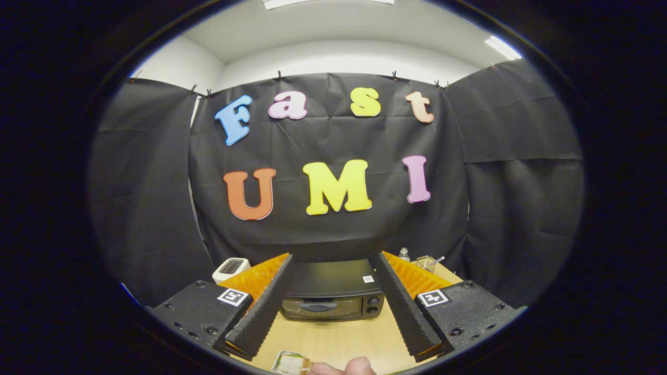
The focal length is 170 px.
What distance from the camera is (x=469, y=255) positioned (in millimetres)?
791

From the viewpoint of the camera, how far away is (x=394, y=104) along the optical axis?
0.901m

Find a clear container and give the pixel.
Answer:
(426, 262)

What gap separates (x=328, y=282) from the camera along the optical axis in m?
0.460

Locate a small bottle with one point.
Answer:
(403, 254)

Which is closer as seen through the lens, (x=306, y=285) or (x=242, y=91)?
(x=306, y=285)

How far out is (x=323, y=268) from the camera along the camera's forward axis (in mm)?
556

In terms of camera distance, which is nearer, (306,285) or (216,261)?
(306,285)

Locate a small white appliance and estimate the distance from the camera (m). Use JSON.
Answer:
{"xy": [231, 269], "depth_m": 0.524}

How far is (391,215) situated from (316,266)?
0.523 metres

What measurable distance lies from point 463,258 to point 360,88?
5.025 ft

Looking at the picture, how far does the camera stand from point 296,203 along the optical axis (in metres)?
0.861

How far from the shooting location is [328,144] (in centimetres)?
88.1

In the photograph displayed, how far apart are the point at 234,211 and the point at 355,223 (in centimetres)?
68.9

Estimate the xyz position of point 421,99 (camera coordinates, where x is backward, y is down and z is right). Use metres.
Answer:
(-0.889, -0.722, 0.580)

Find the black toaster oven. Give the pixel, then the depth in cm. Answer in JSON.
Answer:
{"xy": [332, 291], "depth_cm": 40.5}

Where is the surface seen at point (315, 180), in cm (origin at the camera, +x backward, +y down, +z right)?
(-87.8, -5.3, -12.3)

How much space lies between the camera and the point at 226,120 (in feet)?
2.659

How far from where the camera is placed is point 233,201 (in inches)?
32.12

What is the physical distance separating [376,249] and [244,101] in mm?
1358
